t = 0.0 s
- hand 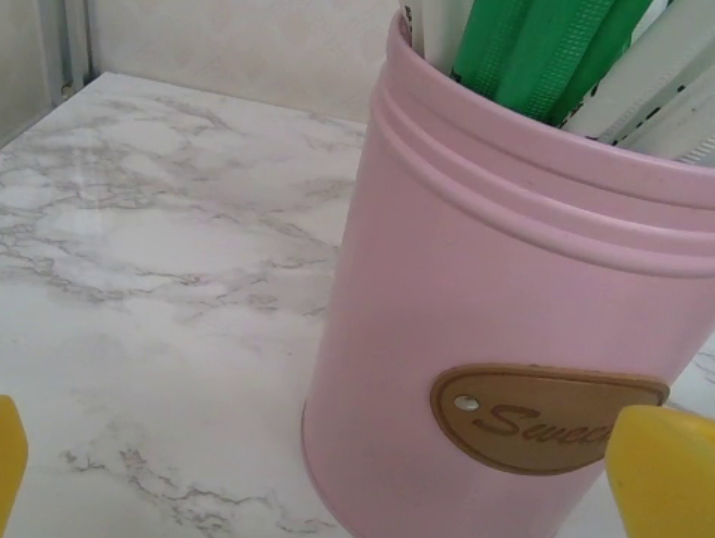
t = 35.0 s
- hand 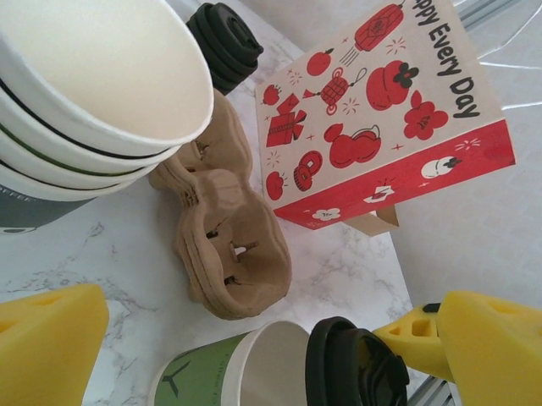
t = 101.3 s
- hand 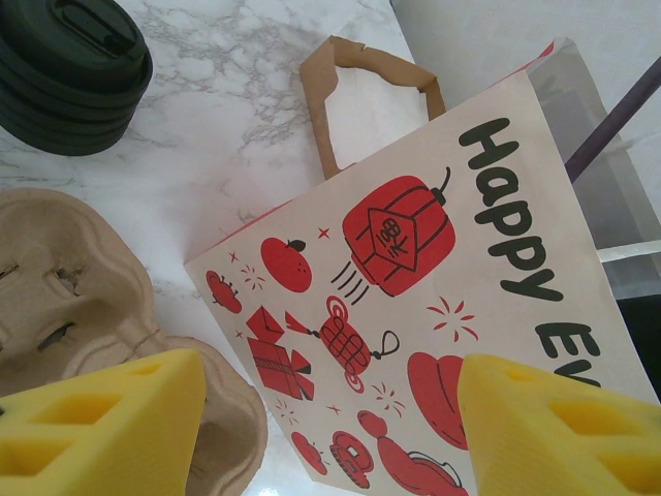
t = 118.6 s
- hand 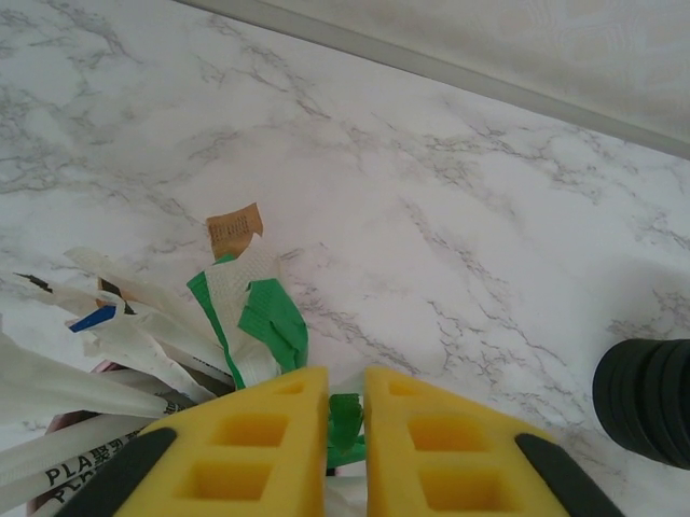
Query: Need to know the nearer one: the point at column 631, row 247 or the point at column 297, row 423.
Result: point at column 297, row 423
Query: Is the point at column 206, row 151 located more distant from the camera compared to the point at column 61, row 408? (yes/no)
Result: yes
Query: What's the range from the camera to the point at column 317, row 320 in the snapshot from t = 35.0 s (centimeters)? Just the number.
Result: 42.6
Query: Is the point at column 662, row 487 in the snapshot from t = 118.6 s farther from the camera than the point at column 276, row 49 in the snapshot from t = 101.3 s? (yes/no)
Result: no
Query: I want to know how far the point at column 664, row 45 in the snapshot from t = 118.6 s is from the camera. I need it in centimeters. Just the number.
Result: 30.1
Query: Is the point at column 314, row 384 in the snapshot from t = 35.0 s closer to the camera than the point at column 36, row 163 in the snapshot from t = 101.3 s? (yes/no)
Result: yes
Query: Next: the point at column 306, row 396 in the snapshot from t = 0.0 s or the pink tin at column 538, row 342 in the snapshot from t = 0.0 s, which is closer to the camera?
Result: pink tin at column 538, row 342 in the snapshot from t = 0.0 s
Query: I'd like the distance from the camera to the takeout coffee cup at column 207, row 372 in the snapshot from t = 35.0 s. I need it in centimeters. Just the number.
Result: 20.1
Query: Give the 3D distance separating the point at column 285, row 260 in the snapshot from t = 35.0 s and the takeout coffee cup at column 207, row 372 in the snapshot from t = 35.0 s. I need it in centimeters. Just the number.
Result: 13.6
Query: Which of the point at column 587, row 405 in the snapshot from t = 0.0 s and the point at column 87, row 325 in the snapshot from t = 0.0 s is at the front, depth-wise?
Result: point at column 587, row 405 in the snapshot from t = 0.0 s
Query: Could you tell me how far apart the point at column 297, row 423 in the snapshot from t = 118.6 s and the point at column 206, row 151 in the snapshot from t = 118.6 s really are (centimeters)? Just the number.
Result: 29.1
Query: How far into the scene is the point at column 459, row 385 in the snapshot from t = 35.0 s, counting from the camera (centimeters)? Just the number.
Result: 8.5
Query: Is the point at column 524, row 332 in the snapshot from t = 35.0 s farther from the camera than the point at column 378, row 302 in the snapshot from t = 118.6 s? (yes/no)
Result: no
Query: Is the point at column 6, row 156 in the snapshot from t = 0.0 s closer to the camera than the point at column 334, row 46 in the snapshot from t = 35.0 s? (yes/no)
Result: yes
